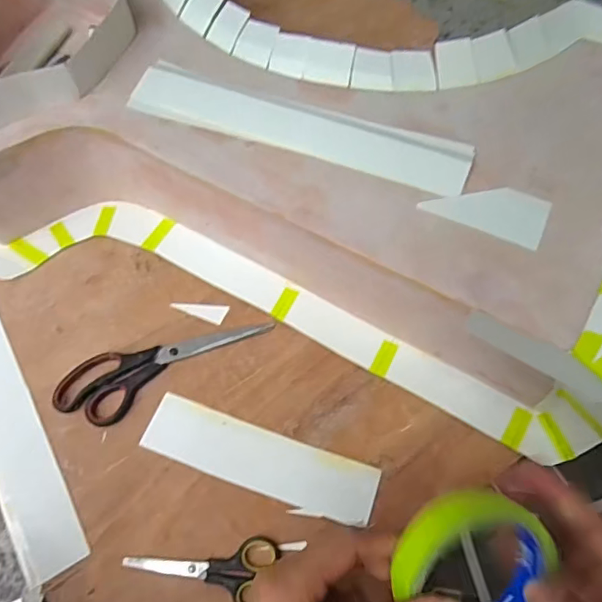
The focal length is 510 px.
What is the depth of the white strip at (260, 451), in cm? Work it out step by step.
Edges: (149, 422), (374, 504)
Real size across the line of sight ≈ 24.0 cm
Size in pixels = √((374 - 149)² + (504 - 422)²) = 239 px
Distance = focal length · real size / size in pixels = 510 · 24.0 / 239 = 51.2 cm
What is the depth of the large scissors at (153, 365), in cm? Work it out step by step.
Edges: (94, 426), (266, 323)
Real size across the line of sight ≈ 21.4 cm
Size in pixels = √((266 - 94)² + (426 - 323)²) = 200 px
Distance = focal length · real size / size in pixels = 510 · 21.4 / 200 = 54.6 cm
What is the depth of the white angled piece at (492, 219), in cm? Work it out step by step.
Edges: (418, 203), (537, 247)
Real size across the line of sight ≈ 12.1 cm
Size in pixels = √((537 - 418)² + (247 - 203)²) = 127 px
Distance = focal length · real size / size in pixels = 510 · 12.1 / 127 = 48.6 cm
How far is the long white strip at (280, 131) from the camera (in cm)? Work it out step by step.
Edges: (135, 86), (468, 174)
Real size across the line of sight ≈ 36.0 cm
Size in pixels = √((468 - 135)² + (174 - 86)²) = 344 px
Distance = focal length · real size / size in pixels = 510 · 36.0 / 344 = 53.4 cm
